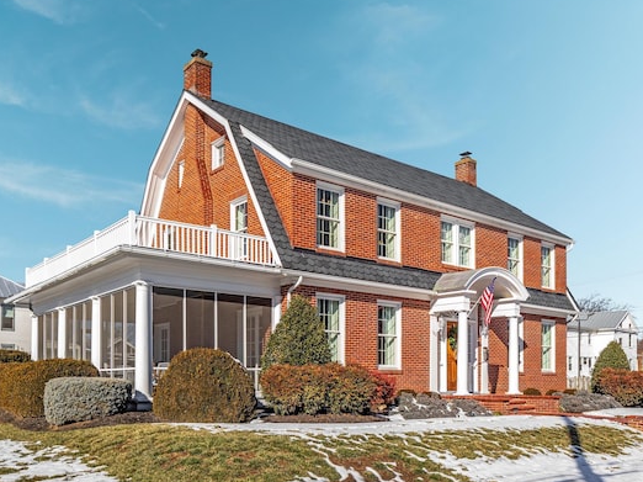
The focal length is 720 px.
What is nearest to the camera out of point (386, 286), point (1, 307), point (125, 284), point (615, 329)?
point (125, 284)

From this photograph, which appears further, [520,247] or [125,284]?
[520,247]

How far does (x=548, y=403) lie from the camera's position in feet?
68.6

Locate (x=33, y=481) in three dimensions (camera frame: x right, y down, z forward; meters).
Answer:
(-3.89, 3.25, 9.92)

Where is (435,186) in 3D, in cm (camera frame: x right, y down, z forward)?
(424, -202, 2665)

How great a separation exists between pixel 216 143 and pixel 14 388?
30.7 ft

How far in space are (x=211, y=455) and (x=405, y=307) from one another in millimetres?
12420

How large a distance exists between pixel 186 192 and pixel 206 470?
1513 cm

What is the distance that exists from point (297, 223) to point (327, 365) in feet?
15.0

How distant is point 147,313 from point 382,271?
7547 mm

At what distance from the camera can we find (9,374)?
18.1m

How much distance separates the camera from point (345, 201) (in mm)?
21218

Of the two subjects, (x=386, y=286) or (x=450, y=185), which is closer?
(x=386, y=286)

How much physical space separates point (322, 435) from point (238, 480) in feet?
9.99

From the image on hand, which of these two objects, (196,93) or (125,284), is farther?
(196,93)

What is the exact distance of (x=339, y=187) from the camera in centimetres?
2116

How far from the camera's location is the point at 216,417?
14.7 m

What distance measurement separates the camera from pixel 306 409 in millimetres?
15994

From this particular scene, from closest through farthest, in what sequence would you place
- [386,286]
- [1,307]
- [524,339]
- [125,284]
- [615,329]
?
1. [125,284]
2. [386,286]
3. [524,339]
4. [1,307]
5. [615,329]

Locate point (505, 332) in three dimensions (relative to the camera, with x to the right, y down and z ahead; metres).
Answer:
(6.68, 3.31, 25.94)

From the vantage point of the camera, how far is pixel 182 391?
1480 cm

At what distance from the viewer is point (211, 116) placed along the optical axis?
73.1 ft

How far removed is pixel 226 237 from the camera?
62.8ft
